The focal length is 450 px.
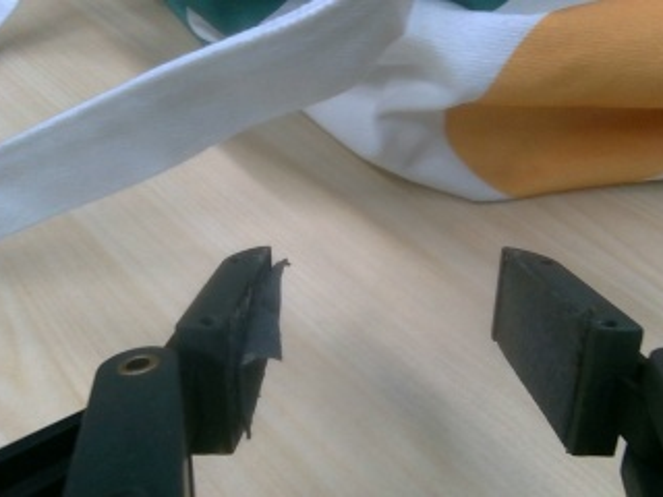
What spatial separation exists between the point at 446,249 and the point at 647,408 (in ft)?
0.361

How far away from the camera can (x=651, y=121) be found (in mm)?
163

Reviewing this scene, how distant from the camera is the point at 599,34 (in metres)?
0.123

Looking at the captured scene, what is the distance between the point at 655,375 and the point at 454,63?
98 millimetres

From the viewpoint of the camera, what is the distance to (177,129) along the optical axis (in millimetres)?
131

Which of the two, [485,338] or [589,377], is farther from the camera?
[485,338]

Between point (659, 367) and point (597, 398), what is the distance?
0.43 inches

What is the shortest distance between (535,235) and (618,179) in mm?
40

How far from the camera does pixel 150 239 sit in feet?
0.588

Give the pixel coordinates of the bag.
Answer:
(577,114)

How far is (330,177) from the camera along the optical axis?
19.1cm

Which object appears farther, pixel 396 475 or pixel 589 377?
pixel 396 475

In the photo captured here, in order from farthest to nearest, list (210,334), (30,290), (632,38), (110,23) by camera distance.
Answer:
(110,23)
(30,290)
(632,38)
(210,334)

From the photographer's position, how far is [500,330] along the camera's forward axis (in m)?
0.100

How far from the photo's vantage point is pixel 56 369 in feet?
0.506

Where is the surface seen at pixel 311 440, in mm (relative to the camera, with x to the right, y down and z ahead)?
(-6, 59, 139)

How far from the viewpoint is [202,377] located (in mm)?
69

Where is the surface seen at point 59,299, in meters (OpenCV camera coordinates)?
(-0.100, 0.019, 0.168)
